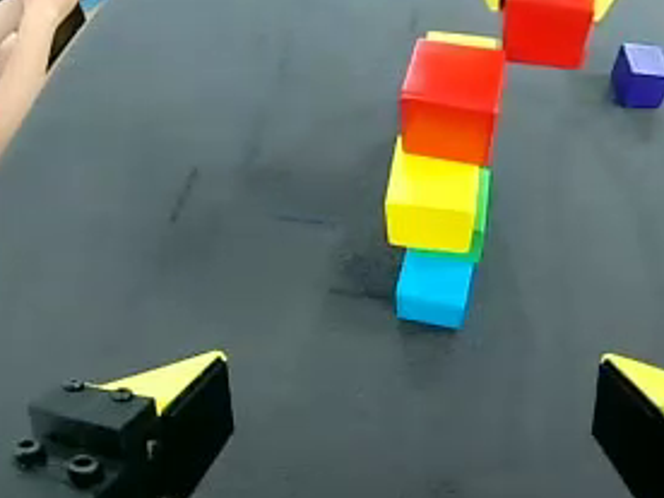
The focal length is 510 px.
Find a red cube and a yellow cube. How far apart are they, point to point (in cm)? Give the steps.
Red cube: pixel (453, 83), depth ≈ 16.1 cm
Yellow cube: pixel (431, 191), depth ≈ 17.1 cm
Difference across the image ≈ 3.6 cm
Depth difference = 17.1 − 16.1 = 1.0 cm
Straight-line distance = √(difference across the image² + depth difference²) = √(3.6² + 1.0²) = 3.7 cm
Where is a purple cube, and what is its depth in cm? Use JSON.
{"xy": [641, 70], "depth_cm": 29.0}
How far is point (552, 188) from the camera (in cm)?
27.7
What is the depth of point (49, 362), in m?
0.21
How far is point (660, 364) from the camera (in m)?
0.22
